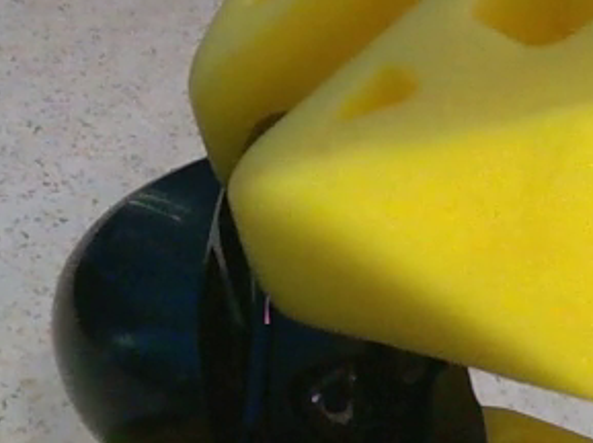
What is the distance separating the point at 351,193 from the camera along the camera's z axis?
5.5 centimetres

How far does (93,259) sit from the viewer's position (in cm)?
7.0

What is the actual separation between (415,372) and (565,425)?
0.28 m

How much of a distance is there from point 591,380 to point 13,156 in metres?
0.35

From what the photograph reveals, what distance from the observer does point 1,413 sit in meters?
0.27

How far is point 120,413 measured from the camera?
0.06m

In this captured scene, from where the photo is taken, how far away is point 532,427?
8.0cm

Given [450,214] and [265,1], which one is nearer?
[450,214]

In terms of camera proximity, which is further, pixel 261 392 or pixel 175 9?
pixel 175 9

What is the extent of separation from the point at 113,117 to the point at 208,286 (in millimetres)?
362

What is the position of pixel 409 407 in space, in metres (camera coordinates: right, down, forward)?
(0.010, 0.016, 0.069)

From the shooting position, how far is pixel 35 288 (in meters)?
0.31

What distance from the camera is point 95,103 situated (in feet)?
1.38

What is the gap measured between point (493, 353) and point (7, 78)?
39.7 cm

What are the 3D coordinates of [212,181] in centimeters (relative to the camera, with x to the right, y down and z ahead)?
(-0.8, -0.4, 8.0)

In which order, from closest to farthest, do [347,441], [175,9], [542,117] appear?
[542,117], [347,441], [175,9]

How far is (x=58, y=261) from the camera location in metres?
0.33

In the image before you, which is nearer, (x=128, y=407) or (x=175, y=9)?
(x=128, y=407)

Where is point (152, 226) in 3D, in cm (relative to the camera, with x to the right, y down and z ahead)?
(-1.2, 0.0, 7.1)

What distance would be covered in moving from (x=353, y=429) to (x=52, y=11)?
0.47 m

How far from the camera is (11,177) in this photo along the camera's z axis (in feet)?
1.18

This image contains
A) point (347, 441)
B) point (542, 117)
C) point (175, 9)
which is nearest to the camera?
point (542, 117)

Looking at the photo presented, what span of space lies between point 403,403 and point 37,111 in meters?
0.36
